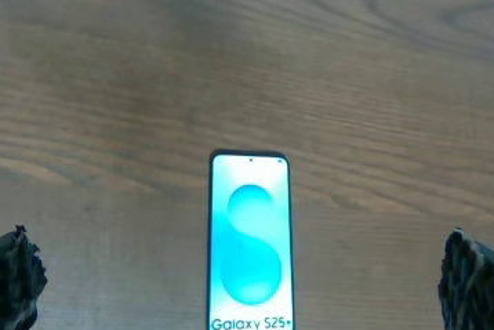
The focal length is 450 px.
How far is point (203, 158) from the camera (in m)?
0.421
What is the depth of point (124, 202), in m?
0.389
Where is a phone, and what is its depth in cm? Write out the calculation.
Location: (250, 283)
Edges: (209, 245), (291, 245)
Apparent size = 291 - 209 = 82 px
True size ≈ 7.5 cm
Depth = focal length * true size / apparent size = 450 * 7.5 / 82 = 41.2 cm
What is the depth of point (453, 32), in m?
0.555
